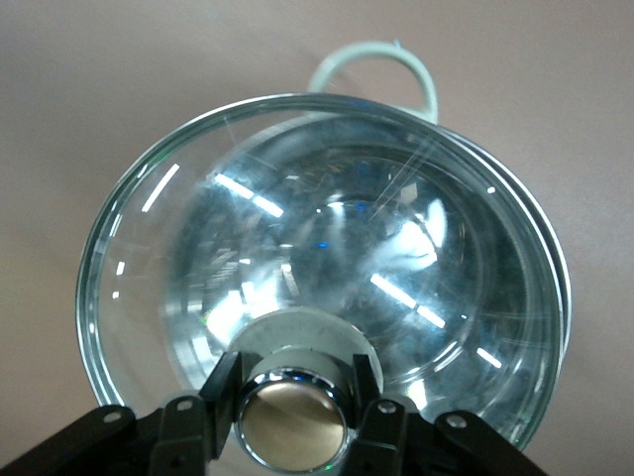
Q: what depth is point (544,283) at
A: About 16.9 centimeters
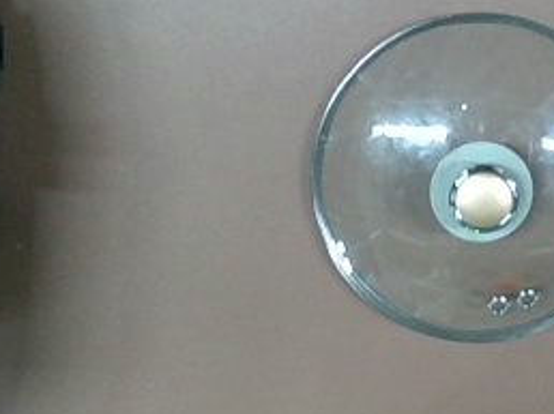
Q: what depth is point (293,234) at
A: About 62.1 centimeters
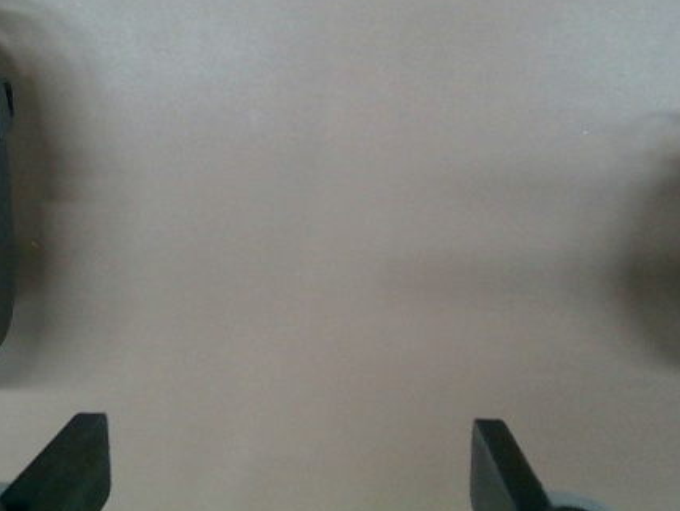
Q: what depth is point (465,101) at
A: About 59.4 centimeters
